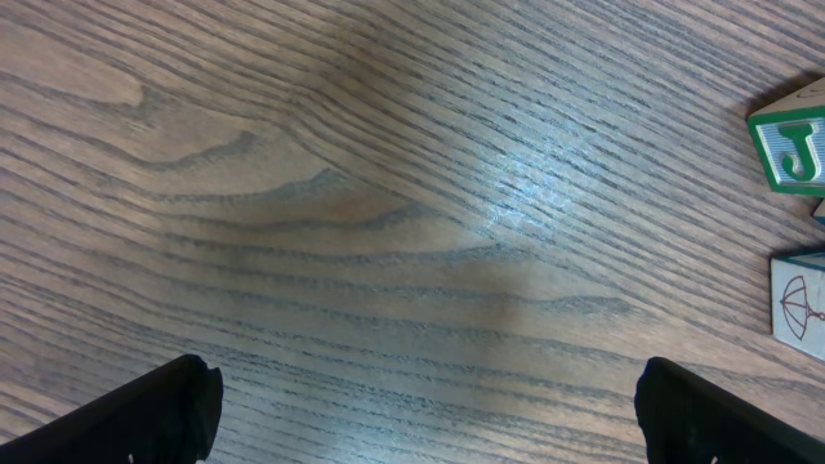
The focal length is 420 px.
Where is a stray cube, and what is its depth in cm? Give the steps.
Pixel: (786, 124)
Endpoints: (786, 97), (786, 192)
Size in pixels = 192 − 97 = 95 px
Physical size ≈ 3.1 cm
Distance from the camera = focal length × physical size ÷ size in pixels = 420 × 3.1 ÷ 95 = 13.7 cm
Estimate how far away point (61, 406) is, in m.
0.157
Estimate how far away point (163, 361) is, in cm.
15.4
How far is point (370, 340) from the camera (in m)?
0.154
